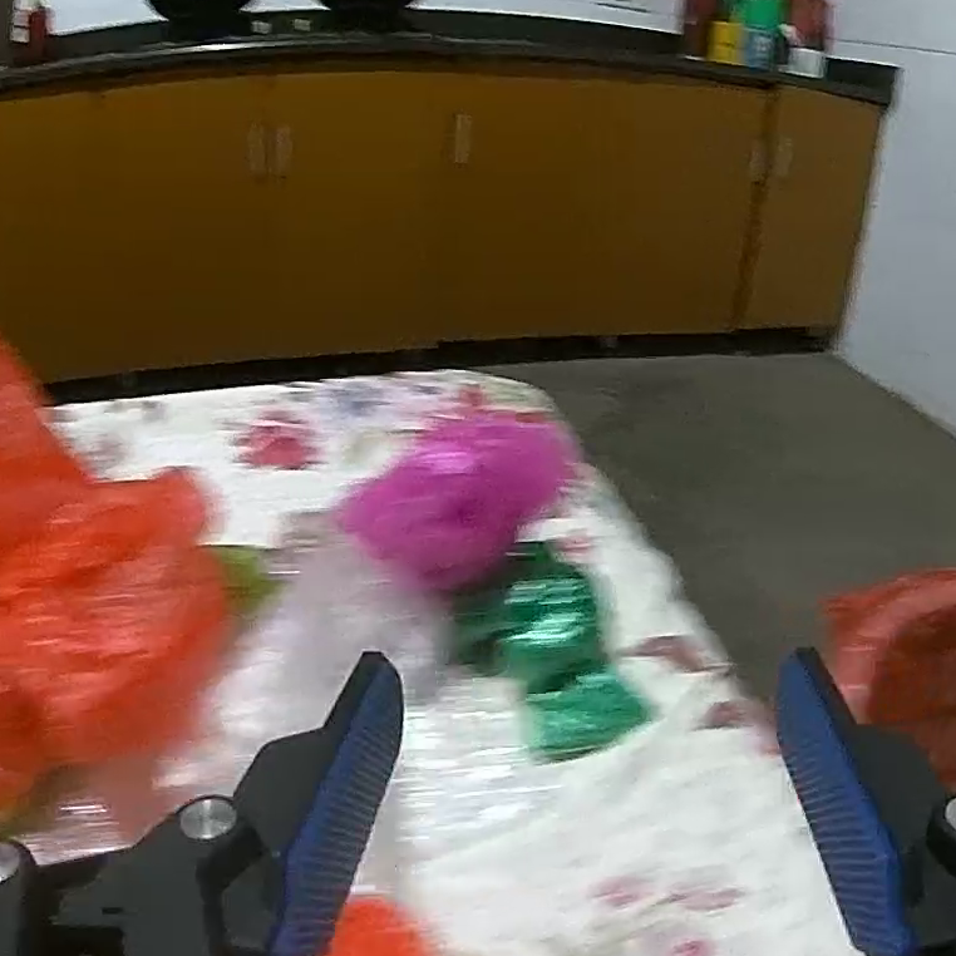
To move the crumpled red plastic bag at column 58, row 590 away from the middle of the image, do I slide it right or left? Left.
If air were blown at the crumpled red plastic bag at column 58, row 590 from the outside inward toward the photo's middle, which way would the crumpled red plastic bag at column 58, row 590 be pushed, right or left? Right.
